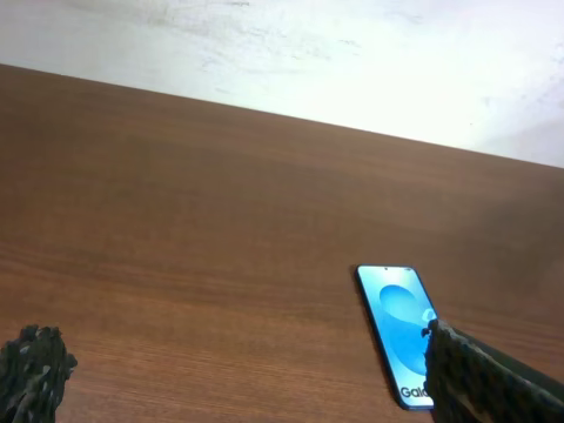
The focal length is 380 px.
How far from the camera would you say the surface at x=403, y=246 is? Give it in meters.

~0.503 meters.

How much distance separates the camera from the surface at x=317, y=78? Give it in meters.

~0.645 meters.

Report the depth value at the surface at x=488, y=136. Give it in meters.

~0.725 meters.

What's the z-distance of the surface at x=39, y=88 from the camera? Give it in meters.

~0.583 meters.

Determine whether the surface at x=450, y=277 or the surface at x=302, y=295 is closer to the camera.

The surface at x=302, y=295.

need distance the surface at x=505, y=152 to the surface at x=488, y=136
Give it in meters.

~0.054 meters.

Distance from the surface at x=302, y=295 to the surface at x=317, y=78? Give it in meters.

~0.395 meters.

